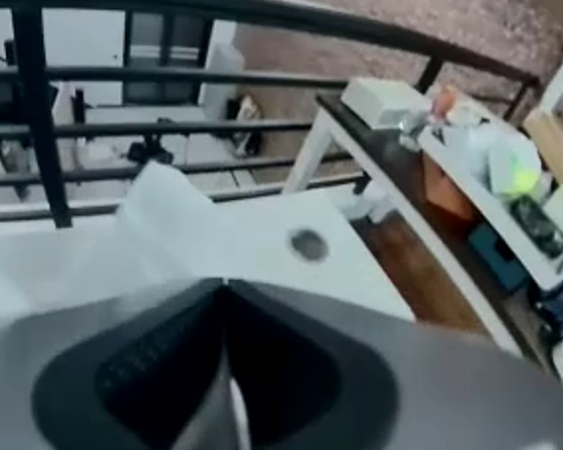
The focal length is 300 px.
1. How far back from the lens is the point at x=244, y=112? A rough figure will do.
5.0 m
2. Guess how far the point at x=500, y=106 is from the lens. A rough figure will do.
2.1 m
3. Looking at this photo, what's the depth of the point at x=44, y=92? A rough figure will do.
0.5 m
